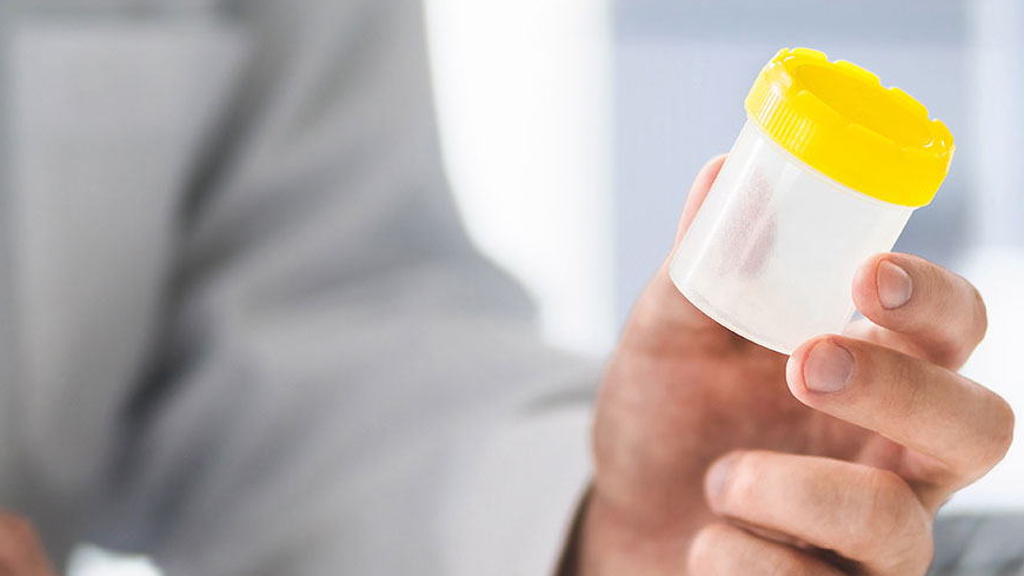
[request] Determine the distance from pixel (785,130) to the clear plastic container at (808,199).
[reply] 1.9 centimetres
[request] What is the direct line distance between pixel (848,120) and the yellow screw cap at (851,127)?
[reply] 0.2 centimetres
[request] Could you estimate how far pixel (773,161) is from the camera?
[reply] 62.3 centimetres
[request] What distance separates the clear plastic container at (808,199) from the camera?
[reply] 62.2 centimetres
[request] I'm wondering how far pixel (773,161) is from pixel (793,503).
[reply] 11.0 centimetres
[request] the camera and the yellow screw cap at (851,127) more than 25 centimetres apart? Return a boolean.
[reply] true
